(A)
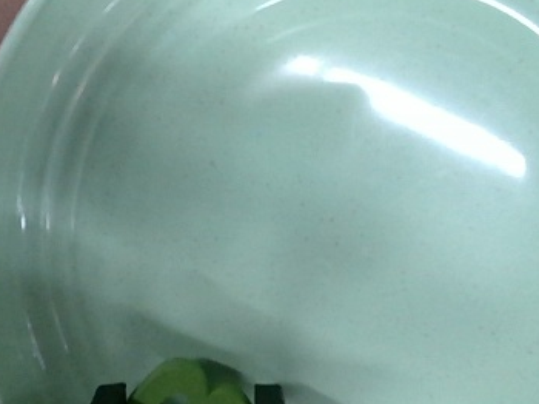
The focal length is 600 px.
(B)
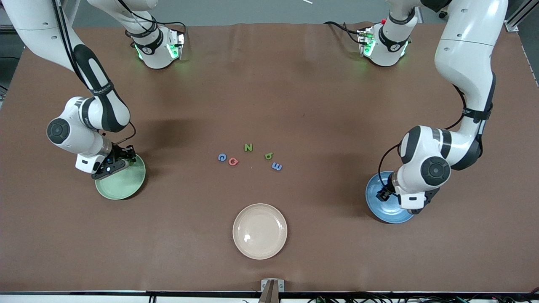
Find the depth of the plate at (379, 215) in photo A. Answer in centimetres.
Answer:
15.2 centimeters
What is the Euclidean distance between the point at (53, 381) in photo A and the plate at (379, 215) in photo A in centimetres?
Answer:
9.5 centimeters
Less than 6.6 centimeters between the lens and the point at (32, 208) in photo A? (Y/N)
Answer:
N
